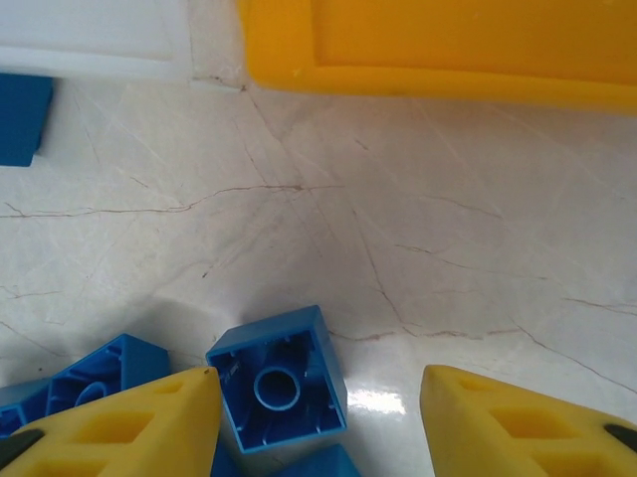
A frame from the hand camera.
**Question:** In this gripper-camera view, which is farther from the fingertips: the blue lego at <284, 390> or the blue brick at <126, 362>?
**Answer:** the blue brick

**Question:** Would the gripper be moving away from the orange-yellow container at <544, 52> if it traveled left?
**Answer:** yep

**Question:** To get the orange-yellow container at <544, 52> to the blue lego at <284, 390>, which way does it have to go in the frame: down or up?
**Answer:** down

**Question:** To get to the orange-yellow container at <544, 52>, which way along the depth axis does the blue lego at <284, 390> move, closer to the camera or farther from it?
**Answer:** closer

